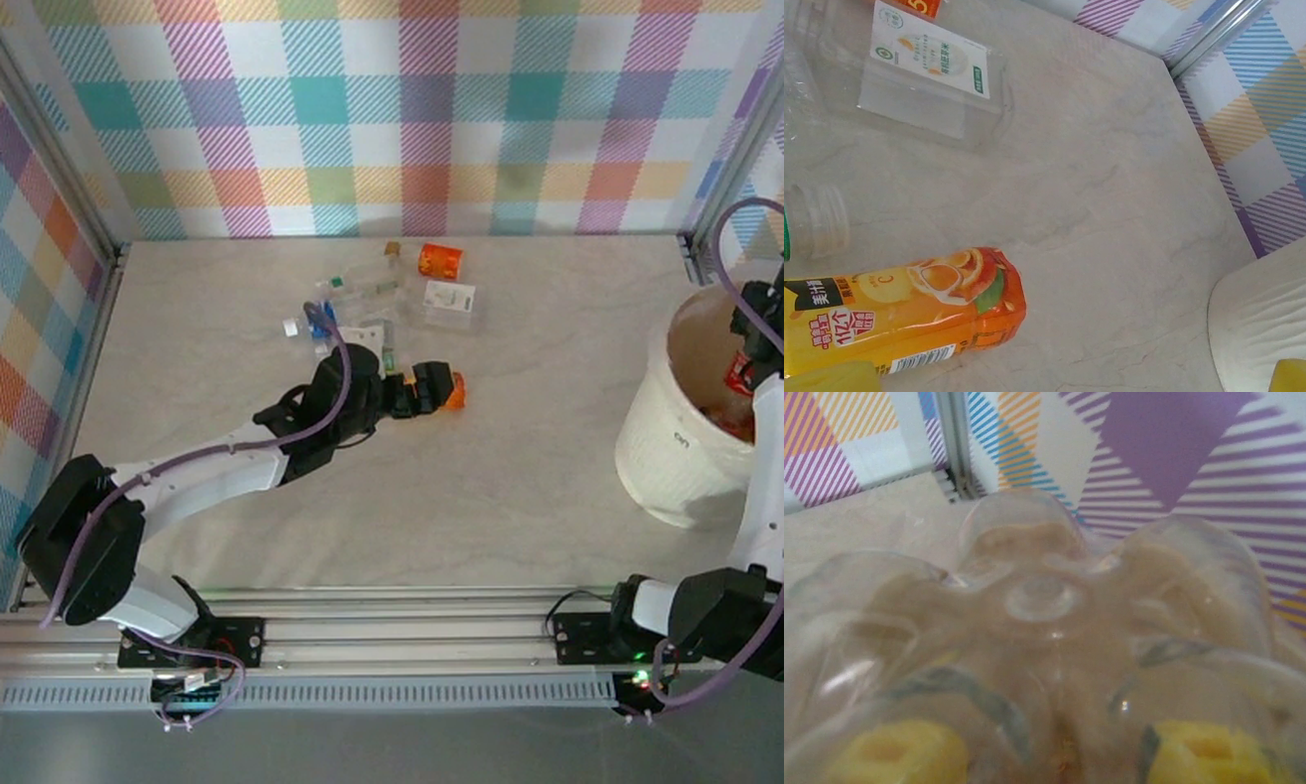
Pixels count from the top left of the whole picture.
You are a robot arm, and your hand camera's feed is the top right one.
whats the distance gripper tips -> the white-labelled pack seen at (928, 55)
Answer: 28 centimetres
The green-labelled bottle seen at (789, 223) is on the left or the right of the end effector?
Answer: left
Camera view: the orange juice bottle seen at (898, 313) left or right of the gripper?
Answer: left
find the forward offset of the green-labelled bottle seen at (789, 223) from the fingertips along the tool axis
Answer: 11 centimetres
How much farther forward along the approach axis is the orange juice bottle seen at (898, 313) than the fingertips?
Answer: 9 centimetres
